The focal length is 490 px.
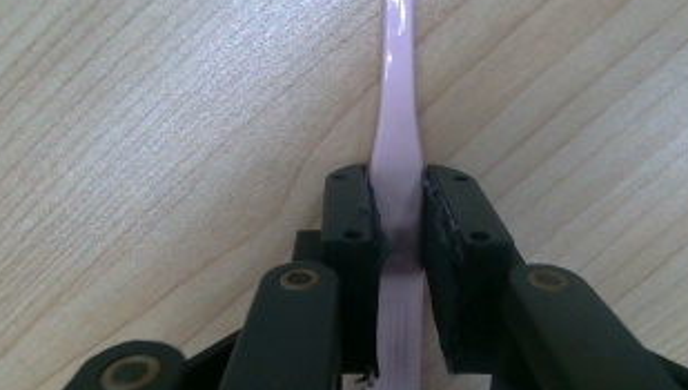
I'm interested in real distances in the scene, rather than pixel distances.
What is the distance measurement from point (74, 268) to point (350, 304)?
0.076 m

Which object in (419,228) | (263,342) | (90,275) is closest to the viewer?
(263,342)

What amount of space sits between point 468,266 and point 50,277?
0.329 feet

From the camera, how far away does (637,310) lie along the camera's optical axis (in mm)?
115

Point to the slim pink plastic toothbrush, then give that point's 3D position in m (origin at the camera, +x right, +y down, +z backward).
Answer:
(397,186), at (0.011, -0.002, -0.094)

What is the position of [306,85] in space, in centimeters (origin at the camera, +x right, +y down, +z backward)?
(-0.8, -2.3, -10.6)

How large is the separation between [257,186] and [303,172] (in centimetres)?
1.1

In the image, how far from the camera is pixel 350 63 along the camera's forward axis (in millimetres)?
104

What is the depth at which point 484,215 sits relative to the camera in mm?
81

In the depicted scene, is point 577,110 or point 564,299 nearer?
point 564,299

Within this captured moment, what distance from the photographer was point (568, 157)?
0.107 meters

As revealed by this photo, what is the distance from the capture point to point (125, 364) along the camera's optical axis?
0.062m

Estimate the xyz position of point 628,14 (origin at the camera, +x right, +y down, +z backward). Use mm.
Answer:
(60, -38, -100)

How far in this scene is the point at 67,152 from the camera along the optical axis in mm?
111

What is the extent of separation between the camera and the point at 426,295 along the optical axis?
0.332 feet

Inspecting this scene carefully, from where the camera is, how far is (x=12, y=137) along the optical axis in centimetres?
11.0

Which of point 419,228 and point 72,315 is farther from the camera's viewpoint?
point 72,315

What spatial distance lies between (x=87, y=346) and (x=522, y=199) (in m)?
0.112
